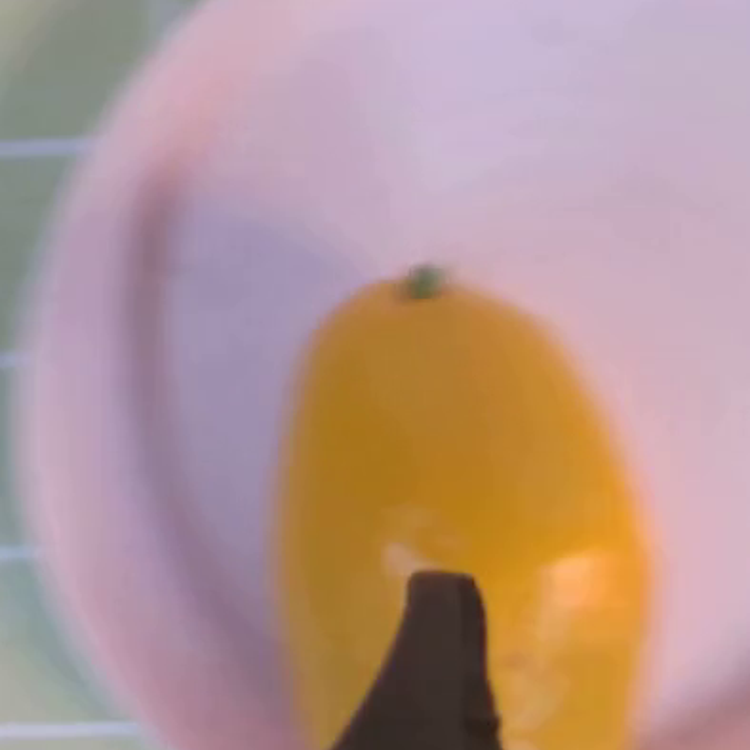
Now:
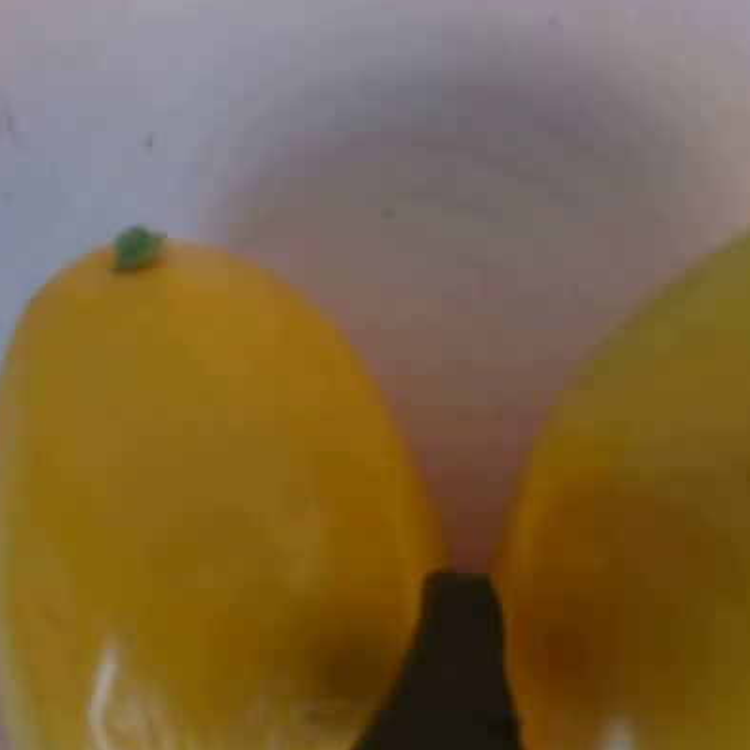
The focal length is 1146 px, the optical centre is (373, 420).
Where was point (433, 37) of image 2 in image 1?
[564, 126]
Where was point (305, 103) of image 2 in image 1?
[459, 172]
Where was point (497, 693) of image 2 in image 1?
on the gripper
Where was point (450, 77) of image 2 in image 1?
[575, 157]
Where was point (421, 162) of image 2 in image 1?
[548, 221]
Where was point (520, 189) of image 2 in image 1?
[624, 245]
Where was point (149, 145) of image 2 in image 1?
[329, 198]
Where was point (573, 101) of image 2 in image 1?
[669, 181]
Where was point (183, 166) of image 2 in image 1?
[356, 216]
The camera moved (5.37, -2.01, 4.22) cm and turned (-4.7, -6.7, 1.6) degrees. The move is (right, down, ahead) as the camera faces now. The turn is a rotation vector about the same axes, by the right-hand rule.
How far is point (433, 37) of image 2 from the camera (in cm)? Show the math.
Match in image 1: (564, 126)
Lens distortion: small
Without the rotation = (564, 126) rotated by (4.7, 6.7, -1.6) degrees = (702, 6)
Shift in x = 702 - 433 = 269 px
Pixels from centre = 702 - 373 = 329 px
Depth = (focal length · move right - pixels from centre · move ahead) / shift = (1146 · 5.37 - 329 · 4.22) / 269 = (6154.02 - 1388.38) / 269 = 4765.64 / 269 = 17.7 cm
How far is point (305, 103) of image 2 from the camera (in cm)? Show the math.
Match in image 1: (459, 172)
Lens distortion: small
Without the rotation = (459, 172) rotated by (4.7, 6.7, -1.6) degrees = (590, 62)
Shift in x = 590 - 305 = 285 px
Pixels from centre = 590 - 373 = 217 px
Depth = (focal length · move right - pixels from centre · move ahead) / shift = (1146 · 5.37 - 217 · 4.22) / 285 = (6154.02 - 915.74) / 285 = 5238.28 / 285 = 18.4 cm
